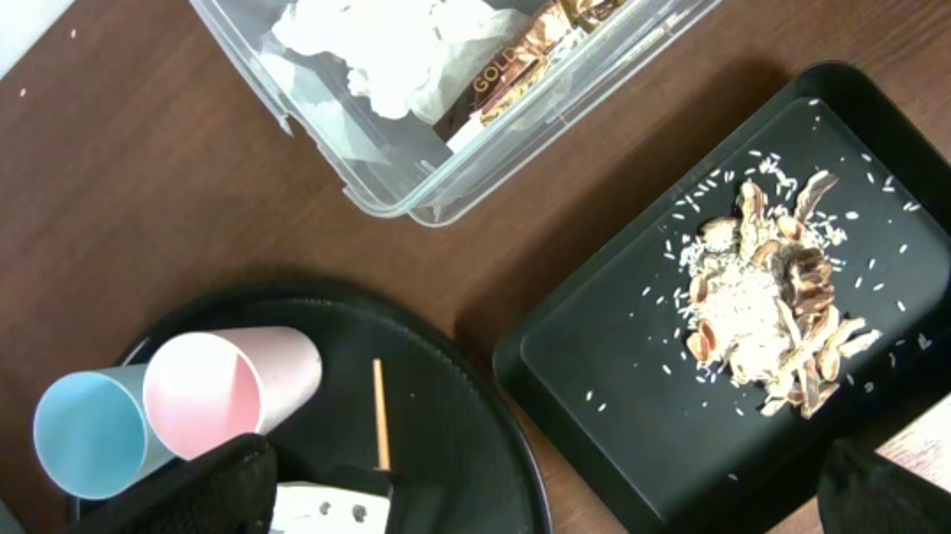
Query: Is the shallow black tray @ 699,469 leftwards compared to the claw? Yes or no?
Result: no
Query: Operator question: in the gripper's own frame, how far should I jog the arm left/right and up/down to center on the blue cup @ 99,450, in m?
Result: left 0.273 m, down 0.180 m
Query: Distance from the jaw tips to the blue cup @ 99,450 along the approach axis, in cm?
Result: about 19.2 cm
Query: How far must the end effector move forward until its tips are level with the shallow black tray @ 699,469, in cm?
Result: about 20.7 cm
